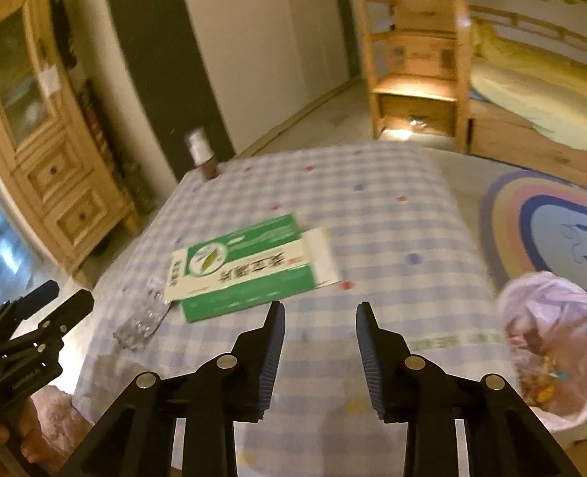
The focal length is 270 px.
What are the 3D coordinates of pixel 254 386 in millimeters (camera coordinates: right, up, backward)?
(-12, -43, -72)

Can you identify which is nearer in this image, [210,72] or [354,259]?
[354,259]

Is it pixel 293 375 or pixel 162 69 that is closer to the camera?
pixel 293 375

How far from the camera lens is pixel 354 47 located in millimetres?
2076

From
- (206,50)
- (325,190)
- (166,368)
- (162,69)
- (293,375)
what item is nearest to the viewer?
(293,375)

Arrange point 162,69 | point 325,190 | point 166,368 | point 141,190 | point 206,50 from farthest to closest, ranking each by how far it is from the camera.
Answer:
point 141,190 → point 206,50 → point 162,69 → point 325,190 → point 166,368

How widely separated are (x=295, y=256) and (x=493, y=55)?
6.759 ft

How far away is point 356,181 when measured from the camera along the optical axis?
1.179 feet

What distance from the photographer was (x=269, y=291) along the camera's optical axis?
0.251 m

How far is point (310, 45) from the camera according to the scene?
1.602 meters

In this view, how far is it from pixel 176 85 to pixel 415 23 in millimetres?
1511

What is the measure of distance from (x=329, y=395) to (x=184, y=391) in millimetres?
141

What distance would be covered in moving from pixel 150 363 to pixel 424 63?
167.2cm

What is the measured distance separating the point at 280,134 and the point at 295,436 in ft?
5.587

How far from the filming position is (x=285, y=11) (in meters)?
1.289

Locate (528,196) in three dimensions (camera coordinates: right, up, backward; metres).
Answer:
(0.943, 0.182, -0.790)

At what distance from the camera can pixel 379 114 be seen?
4.237 feet

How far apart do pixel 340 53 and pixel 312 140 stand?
1155 millimetres

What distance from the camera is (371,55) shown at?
3.373 ft

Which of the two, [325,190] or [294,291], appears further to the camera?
[325,190]

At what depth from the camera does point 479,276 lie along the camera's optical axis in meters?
0.221

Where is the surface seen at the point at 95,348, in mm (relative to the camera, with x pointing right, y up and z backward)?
(-255, -134, -257)

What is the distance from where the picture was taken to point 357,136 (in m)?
1.404
